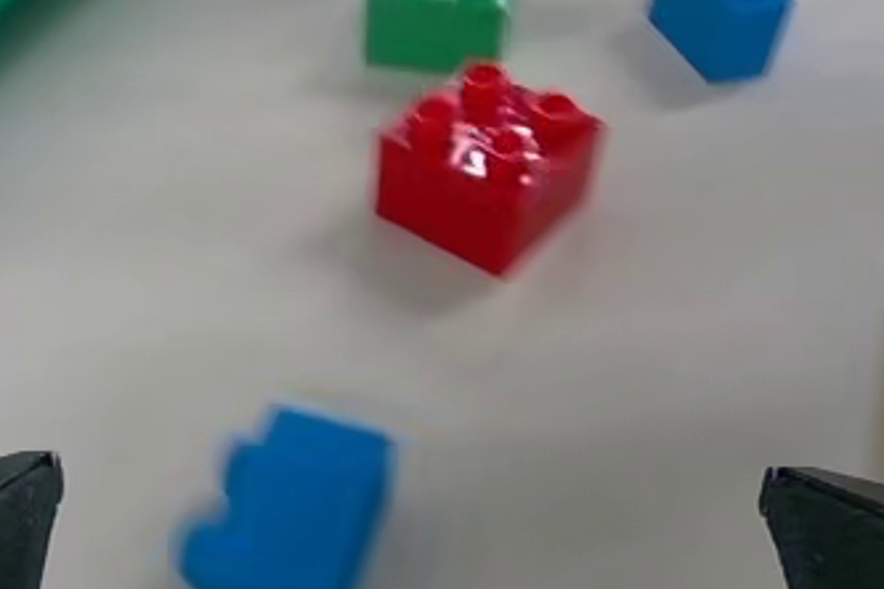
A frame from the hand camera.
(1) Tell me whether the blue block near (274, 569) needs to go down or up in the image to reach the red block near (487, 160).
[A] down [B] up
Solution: B
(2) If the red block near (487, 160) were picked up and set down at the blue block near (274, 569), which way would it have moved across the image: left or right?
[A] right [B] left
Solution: B
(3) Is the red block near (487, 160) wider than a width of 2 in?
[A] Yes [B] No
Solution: B
